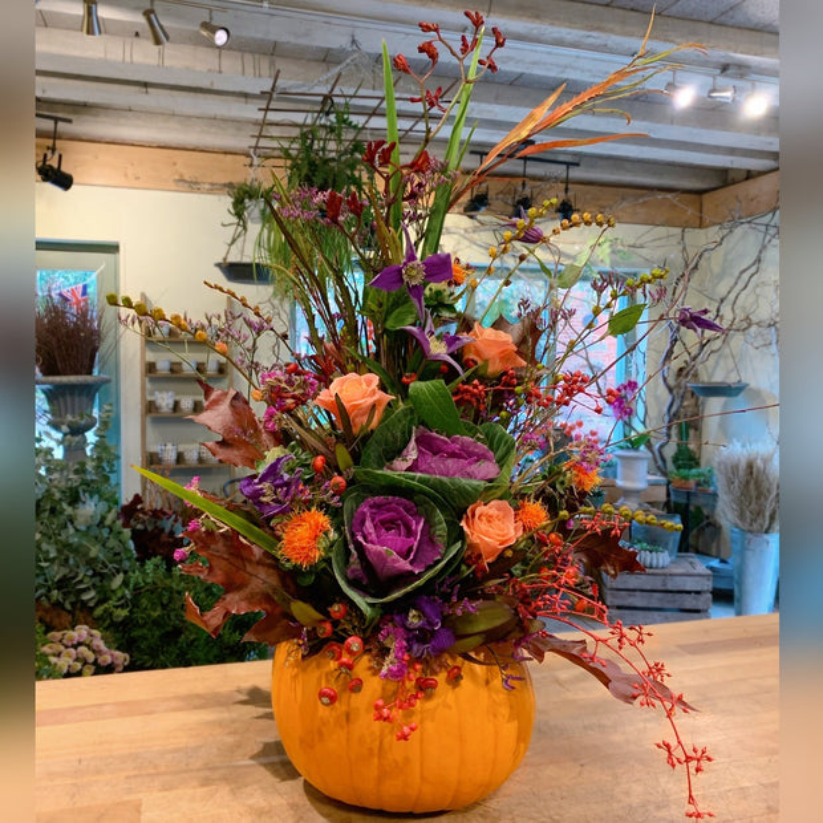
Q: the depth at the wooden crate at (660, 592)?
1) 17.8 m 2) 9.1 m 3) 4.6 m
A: 3
